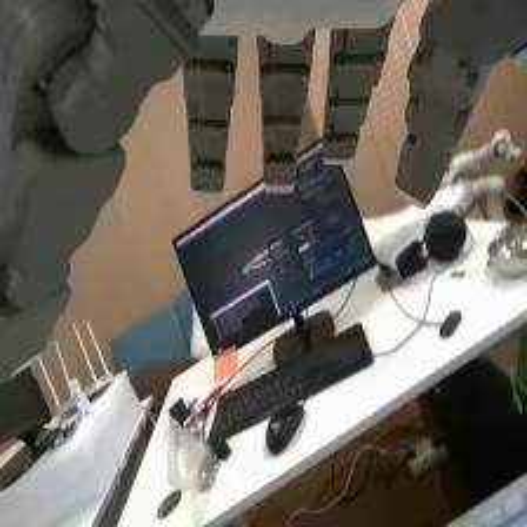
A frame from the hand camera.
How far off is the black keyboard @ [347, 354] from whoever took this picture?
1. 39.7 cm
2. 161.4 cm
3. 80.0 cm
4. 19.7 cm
3. 80.0 cm
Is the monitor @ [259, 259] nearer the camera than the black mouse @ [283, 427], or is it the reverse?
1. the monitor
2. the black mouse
2. the black mouse
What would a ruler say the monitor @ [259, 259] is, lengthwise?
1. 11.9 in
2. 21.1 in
2. 21.1 in
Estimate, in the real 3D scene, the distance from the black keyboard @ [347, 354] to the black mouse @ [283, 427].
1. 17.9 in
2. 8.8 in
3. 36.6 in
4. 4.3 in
2. 8.8 in
